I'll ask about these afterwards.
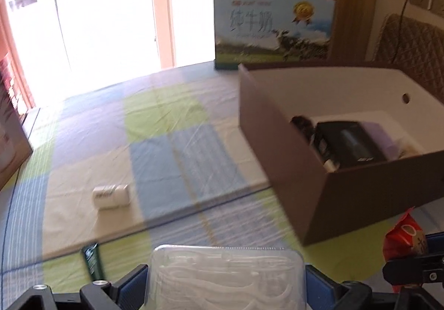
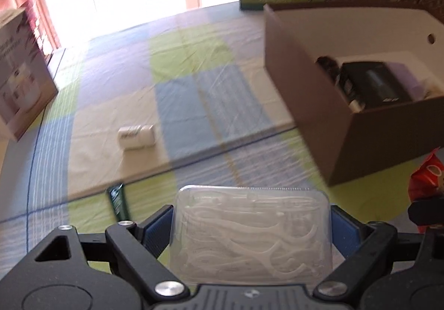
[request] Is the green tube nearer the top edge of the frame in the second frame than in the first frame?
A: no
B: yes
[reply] B: yes
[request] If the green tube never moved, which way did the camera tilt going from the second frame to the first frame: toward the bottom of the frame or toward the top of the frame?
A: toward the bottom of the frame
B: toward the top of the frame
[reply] B: toward the top of the frame
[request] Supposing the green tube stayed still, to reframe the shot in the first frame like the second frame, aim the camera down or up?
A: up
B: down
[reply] B: down
